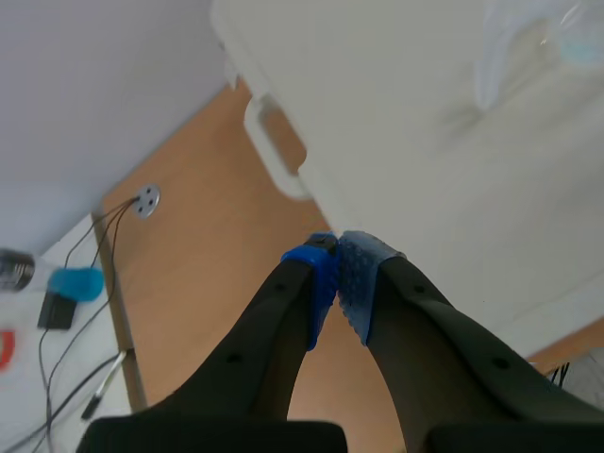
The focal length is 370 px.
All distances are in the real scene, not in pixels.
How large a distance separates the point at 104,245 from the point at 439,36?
0.739m

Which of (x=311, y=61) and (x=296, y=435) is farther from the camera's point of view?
(x=311, y=61)

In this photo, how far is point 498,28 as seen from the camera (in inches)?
11.50

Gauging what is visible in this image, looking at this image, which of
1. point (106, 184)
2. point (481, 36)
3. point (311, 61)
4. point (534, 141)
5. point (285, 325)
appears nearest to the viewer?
point (285, 325)

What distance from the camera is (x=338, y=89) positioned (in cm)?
34.5

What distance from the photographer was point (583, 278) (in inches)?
8.68

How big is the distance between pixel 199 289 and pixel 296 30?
43.3 centimetres

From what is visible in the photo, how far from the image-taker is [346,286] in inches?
4.87

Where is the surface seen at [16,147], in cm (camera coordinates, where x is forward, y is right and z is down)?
(66.1, -51.9, -15.5)

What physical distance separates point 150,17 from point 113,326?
1.781 ft

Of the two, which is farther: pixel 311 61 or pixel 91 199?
pixel 91 199

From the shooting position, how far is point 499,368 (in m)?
0.065

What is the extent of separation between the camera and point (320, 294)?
0.111 metres

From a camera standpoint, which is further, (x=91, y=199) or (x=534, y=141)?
(x=91, y=199)

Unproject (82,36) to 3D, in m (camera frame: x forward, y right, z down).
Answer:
(0.572, -0.346, -0.308)

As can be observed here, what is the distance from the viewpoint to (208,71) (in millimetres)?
711

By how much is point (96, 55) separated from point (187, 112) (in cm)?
19.3

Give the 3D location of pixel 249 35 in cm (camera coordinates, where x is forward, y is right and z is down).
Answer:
(42.3, -6.3, -22.8)

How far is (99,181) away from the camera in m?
0.801

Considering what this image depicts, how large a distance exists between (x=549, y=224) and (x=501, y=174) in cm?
4.7

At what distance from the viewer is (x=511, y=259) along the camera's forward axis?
0.241m

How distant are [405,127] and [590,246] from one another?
6.07 inches

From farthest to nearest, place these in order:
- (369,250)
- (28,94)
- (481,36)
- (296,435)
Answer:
(28,94)
(481,36)
(369,250)
(296,435)
